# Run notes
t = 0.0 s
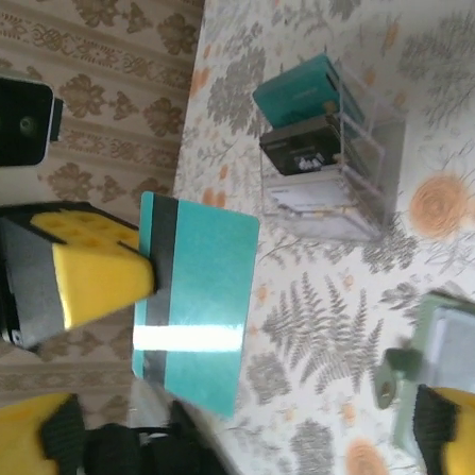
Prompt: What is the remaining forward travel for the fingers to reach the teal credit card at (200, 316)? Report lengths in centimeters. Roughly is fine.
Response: About 7 centimetres.

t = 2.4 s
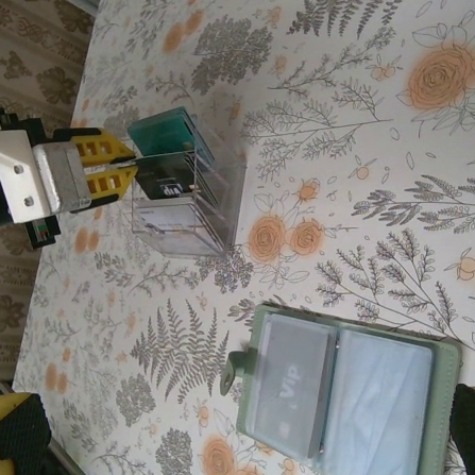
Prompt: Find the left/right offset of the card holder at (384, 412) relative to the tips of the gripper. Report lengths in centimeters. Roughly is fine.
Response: 9 centimetres to the right.

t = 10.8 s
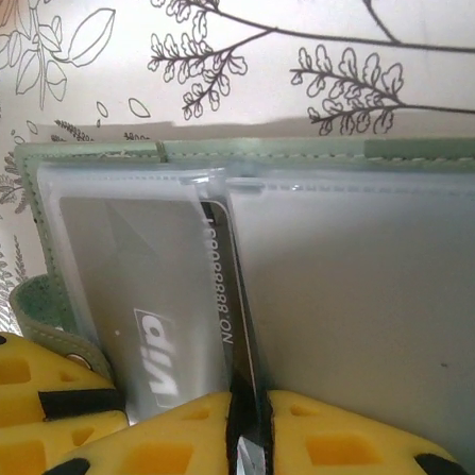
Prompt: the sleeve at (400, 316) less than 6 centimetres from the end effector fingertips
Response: Yep.

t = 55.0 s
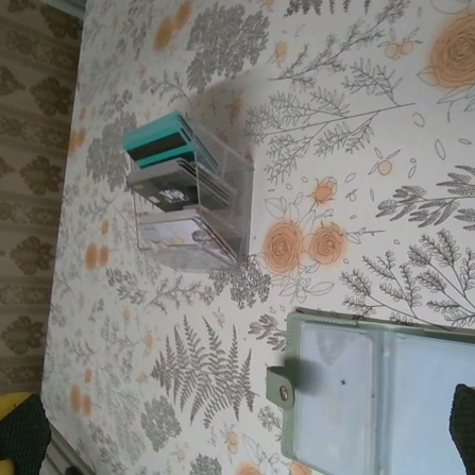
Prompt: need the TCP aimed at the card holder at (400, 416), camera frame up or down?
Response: Down.

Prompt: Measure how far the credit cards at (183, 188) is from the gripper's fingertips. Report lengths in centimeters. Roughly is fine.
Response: About 27 centimetres.

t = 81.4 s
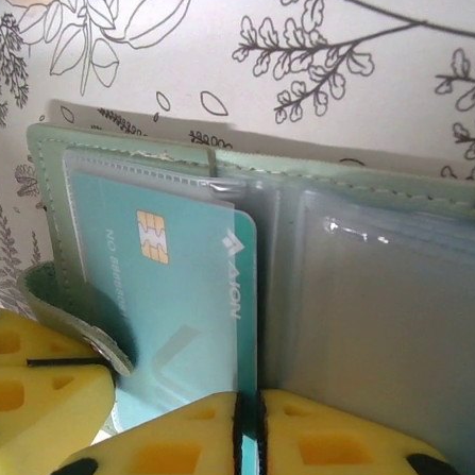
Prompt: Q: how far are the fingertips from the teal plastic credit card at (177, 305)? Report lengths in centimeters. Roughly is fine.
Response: About 3 centimetres.

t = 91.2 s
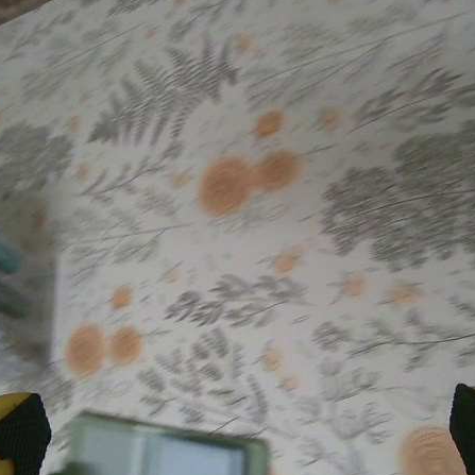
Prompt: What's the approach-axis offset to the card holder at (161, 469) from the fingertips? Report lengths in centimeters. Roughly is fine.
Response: About 12 centimetres.

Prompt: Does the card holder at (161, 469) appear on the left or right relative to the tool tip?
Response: Left.

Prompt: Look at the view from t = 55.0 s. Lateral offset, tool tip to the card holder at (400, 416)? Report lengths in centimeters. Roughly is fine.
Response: 9 centimetres to the right.

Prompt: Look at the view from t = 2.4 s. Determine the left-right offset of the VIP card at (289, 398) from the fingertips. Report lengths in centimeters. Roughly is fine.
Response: 3 centimetres to the right.

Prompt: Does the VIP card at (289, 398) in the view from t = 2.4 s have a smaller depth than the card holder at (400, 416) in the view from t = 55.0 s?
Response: Nope.

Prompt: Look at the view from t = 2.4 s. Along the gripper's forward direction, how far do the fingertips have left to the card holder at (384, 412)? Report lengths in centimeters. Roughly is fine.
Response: About 12 centimetres.

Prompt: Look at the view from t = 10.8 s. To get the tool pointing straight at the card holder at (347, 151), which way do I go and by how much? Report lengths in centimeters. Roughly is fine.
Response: 2 centimetres to the right, then 6 centimetres up.

